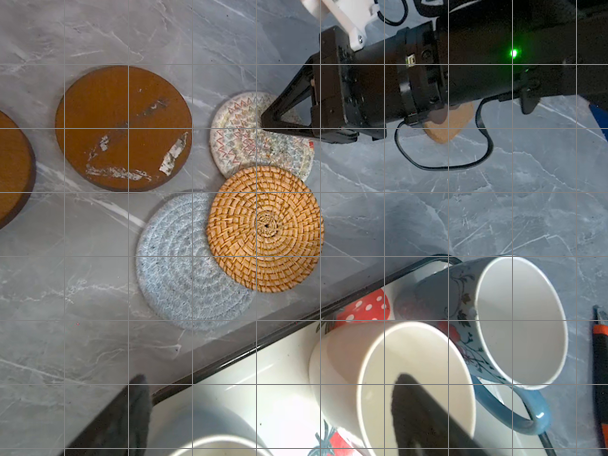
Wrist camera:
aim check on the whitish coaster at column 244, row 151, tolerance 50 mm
Yes.

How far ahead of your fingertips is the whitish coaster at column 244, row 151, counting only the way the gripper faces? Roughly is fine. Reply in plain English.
242 mm ahead.

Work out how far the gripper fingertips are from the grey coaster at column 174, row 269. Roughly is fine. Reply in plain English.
The gap is 191 mm.

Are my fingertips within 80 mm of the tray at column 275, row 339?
No.

